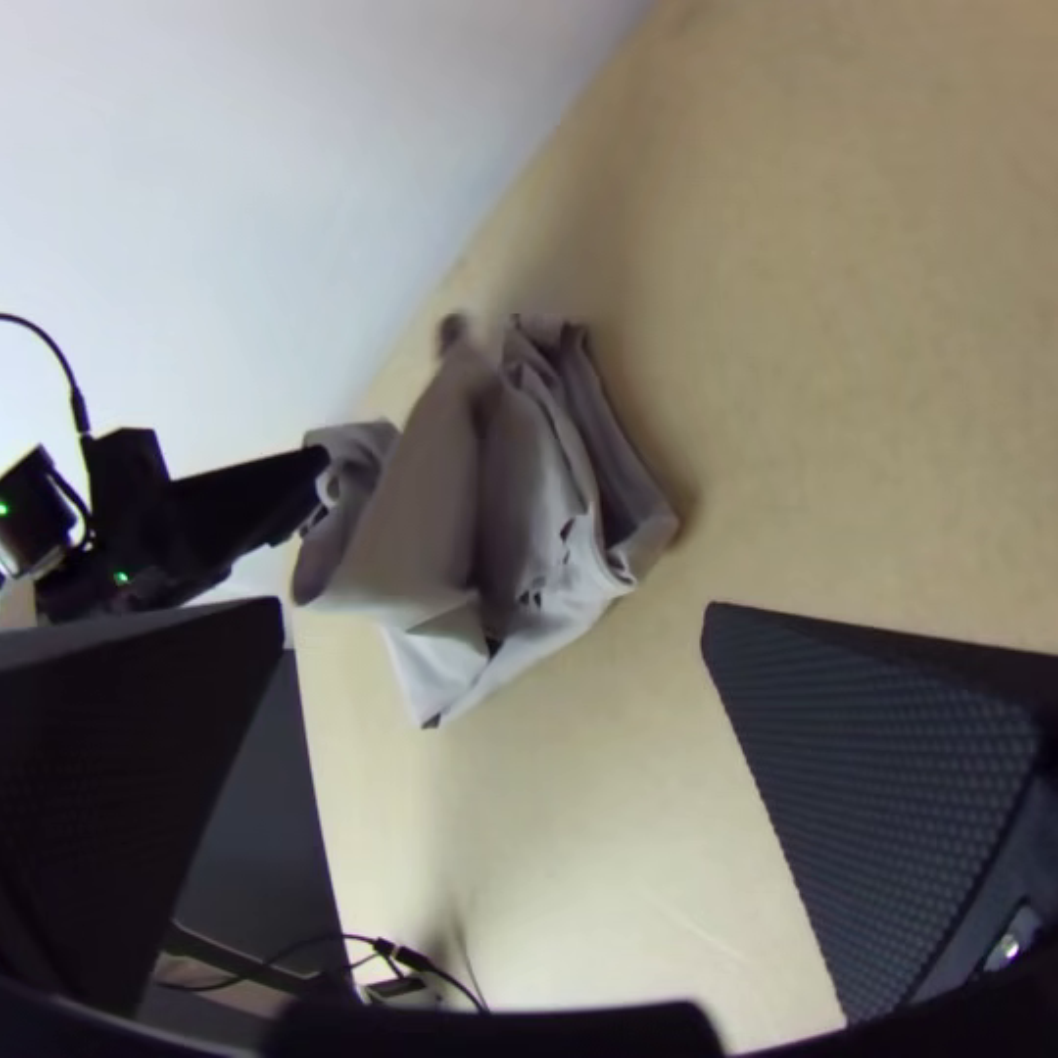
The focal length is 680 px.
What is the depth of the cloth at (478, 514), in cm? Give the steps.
Actual size ≈ 16.6 cm
Endpoints: (407, 426), (576, 636)
Size in pixels = √((576 − 407)² + (636 − 426)²) = 270 px
Depth = focal length × actual size ÷ size in pixels = 680 × 16.6 ÷ 270 = 41.8 cm
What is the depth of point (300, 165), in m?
0.49
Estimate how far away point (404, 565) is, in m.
0.40
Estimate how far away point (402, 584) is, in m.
0.40
